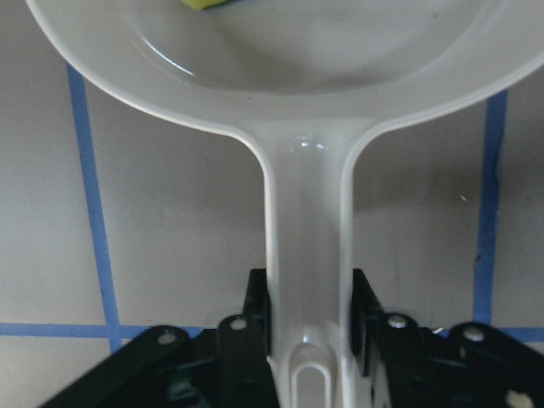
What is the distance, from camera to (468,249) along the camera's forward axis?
230mm

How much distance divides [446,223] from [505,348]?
0.455 ft

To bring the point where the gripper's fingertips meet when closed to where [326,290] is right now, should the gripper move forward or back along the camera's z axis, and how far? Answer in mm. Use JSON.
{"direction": "back", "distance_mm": 19}

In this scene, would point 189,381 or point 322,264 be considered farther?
point 322,264

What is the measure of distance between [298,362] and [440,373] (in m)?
0.065

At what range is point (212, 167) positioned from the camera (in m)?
0.237

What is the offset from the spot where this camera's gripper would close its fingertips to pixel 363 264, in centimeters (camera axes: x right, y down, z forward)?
(3.9, -0.1, 8.0)

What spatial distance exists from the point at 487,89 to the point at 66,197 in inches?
9.39

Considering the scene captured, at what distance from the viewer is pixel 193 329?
0.258 m

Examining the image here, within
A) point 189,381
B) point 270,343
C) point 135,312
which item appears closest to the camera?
point 189,381

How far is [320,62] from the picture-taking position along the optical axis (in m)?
0.181

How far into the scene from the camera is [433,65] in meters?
0.175

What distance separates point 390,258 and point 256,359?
164mm

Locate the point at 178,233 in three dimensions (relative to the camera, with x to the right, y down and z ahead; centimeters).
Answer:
(-6.3, 1.9, 24.8)

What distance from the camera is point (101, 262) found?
257 mm

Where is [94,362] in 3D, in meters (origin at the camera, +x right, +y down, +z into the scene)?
(-0.127, 0.110, 0.273)

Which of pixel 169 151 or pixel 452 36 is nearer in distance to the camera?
pixel 452 36

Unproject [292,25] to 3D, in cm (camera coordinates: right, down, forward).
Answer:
(0.6, -8.0, 17.9)

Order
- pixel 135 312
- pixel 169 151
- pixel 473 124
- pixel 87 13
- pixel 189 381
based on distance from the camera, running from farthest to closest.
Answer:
pixel 135 312, pixel 169 151, pixel 473 124, pixel 87 13, pixel 189 381

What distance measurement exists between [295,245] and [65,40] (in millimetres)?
115

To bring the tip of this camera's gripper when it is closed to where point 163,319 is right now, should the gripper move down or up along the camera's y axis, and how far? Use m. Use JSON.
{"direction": "down", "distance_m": 0.038}

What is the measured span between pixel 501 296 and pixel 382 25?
169 millimetres

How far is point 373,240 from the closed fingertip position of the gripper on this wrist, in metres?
0.090

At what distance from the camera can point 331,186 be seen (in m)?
0.139

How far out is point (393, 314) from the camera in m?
0.118

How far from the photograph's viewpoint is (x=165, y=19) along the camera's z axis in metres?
0.182

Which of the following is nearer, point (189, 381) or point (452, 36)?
point (189, 381)
